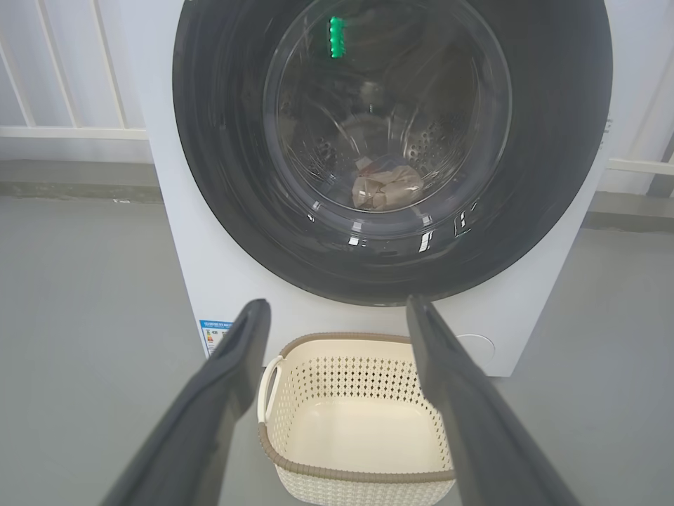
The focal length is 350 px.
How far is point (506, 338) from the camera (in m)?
0.577
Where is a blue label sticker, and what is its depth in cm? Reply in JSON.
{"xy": [212, 329], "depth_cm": 58.7}
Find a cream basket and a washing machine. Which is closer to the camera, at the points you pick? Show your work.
Cream basket: pixel (349, 422), depth ~ 57.0 cm
Washing machine: pixel (474, 125), depth ~ 41.8 cm
Depths: 41.8 < 57.0
Answer: washing machine
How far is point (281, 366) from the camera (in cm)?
50.9
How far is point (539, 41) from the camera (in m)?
0.330
